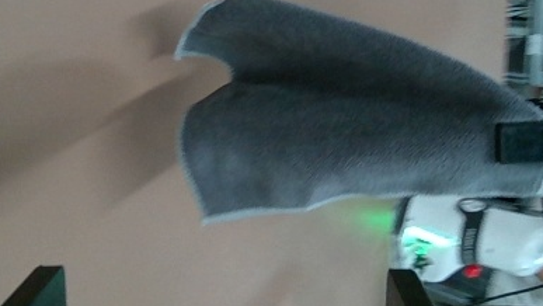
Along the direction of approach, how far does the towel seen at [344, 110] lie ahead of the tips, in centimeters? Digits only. 22.3
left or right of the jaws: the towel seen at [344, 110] right
